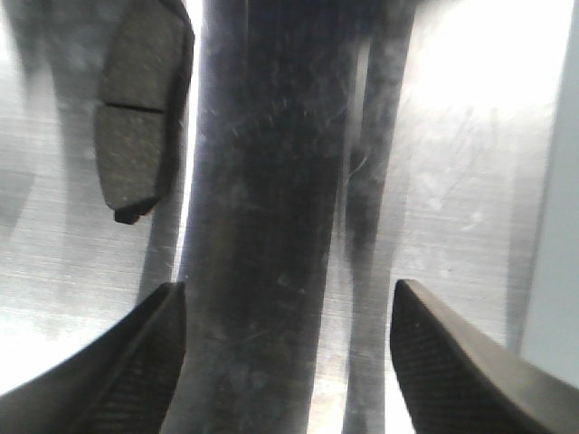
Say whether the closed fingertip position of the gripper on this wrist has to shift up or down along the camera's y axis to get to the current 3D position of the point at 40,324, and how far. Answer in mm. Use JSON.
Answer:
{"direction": "down", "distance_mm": 31}

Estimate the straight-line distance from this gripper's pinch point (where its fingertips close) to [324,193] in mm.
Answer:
91

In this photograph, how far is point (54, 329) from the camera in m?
0.22

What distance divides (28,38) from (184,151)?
0.301 ft

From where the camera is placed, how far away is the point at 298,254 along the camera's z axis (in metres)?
0.21

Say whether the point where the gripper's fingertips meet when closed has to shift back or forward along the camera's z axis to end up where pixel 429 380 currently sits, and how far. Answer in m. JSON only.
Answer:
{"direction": "back", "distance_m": 0.025}

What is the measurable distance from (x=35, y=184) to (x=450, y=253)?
0.20 metres

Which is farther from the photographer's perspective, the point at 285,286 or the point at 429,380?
the point at 285,286

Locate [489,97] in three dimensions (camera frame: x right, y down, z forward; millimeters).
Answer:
(87, -45, 194)

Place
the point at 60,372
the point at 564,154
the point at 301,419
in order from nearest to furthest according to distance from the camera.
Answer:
the point at 60,372
the point at 564,154
the point at 301,419

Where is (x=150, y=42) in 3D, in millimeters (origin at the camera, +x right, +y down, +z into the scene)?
(-61, -71, 197)

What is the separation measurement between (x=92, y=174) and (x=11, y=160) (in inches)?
1.62

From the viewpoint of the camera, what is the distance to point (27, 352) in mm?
226

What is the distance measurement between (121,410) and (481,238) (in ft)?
0.55

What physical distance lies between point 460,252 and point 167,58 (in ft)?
0.51

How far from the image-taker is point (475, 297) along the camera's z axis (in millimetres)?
202

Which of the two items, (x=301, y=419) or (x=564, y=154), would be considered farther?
(x=301, y=419)

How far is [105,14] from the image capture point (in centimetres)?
20.8

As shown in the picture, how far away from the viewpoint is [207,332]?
0.22m

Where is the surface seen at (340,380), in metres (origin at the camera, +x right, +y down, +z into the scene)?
(0.024, 0.084, 0.211)

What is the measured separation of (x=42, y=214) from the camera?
21.9 cm

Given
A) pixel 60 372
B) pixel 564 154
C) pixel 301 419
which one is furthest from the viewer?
pixel 301 419

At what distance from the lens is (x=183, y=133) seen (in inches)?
8.16

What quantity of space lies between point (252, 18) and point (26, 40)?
0.357 ft

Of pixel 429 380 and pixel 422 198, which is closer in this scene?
pixel 429 380

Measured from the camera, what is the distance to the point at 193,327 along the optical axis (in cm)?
22.5

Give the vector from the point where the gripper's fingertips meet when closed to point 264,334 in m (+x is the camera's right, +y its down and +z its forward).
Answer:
(-0.011, 0.033, 0.091)
